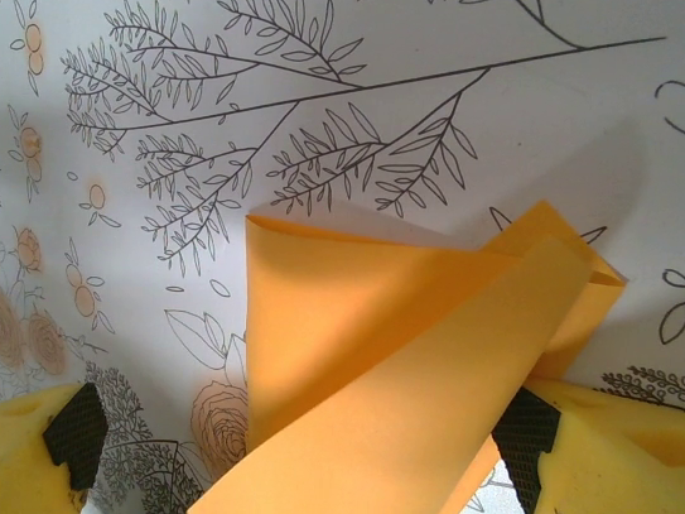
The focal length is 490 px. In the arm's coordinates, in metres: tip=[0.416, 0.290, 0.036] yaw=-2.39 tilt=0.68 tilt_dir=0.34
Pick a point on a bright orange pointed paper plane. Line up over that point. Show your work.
Bright orange pointed paper plane: pixel (427, 313)
Going straight down, the gripper lands at: (310, 398)
Error right in the image ~ 0.016 m
Error up in the image ~ 0.015 m
Image right, in the arm's axes = (cos(yaw), sin(yaw)) = (cos(-2.39), sin(-2.39)) = (-0.731, -0.683)
Image up, in the arm's axes = (-sin(yaw), cos(yaw)) = (0.683, -0.731)
Move = error right * image right + error up * image up = 0.016 * (-0.731, -0.683) + 0.015 * (0.683, -0.731) = (-0.001, -0.022) m
Goal = tip + move = (0.416, 0.290) + (-0.001, -0.022) = (0.415, 0.268) m
Length of the move = sqrt((-0.001)**2 + (-0.022)**2) = 0.022 m
Lined up before moving (within 0.02 m)? 0.022 >= 0.02, so no
